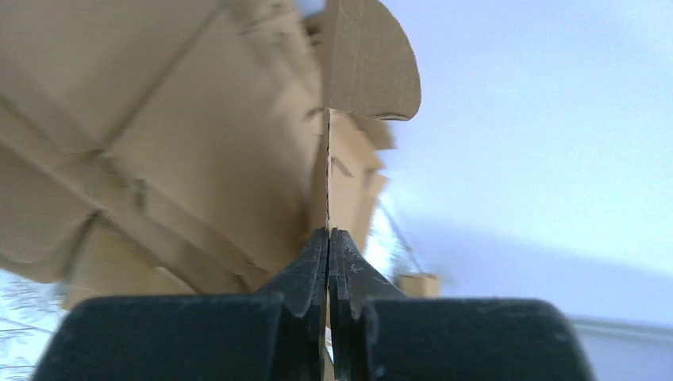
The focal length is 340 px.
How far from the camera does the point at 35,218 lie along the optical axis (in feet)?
0.642

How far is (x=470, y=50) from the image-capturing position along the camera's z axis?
40.3cm

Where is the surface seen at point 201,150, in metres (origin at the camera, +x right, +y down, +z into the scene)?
(-0.116, -0.037, 0.290)

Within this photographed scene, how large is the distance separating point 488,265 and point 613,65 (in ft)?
1.601

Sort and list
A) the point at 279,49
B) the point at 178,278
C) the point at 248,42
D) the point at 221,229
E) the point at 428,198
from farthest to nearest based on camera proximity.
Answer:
the point at 428,198 > the point at 279,49 > the point at 248,42 > the point at 221,229 > the point at 178,278

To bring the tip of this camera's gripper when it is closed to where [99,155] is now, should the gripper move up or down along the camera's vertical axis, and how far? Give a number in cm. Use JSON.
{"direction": "up", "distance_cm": 4.5}

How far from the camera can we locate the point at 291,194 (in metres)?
0.395

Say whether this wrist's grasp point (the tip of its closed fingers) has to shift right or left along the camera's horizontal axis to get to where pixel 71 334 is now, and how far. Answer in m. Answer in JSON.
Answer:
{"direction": "left", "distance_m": 0.022}

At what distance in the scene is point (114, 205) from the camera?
0.772 ft

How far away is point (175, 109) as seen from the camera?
0.271 metres

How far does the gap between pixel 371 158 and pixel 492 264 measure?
410 millimetres

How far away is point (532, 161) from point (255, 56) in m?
0.408

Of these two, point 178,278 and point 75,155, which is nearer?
point 75,155

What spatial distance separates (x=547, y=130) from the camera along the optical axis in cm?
44.8

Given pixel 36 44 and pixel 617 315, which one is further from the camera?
pixel 617 315

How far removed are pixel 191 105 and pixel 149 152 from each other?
0.189 ft

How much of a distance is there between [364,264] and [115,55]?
0.793 feet

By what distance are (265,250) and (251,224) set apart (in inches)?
1.33

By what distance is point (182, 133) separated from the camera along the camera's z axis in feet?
0.902

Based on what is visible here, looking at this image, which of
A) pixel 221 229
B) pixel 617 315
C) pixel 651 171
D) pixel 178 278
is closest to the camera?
pixel 178 278

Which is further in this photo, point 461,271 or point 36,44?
point 461,271

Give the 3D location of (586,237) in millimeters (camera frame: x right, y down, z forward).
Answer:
(424, 74, 575)

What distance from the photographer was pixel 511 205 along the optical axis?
0.580 m

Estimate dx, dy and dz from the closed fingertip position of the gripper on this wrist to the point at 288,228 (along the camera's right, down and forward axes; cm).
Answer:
(-5.4, 2.1, 23.8)

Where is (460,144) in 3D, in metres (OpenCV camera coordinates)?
(0.186, -0.075, 0.518)

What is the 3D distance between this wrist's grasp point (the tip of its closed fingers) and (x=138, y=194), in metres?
0.170

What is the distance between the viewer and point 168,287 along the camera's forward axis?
0.267 m
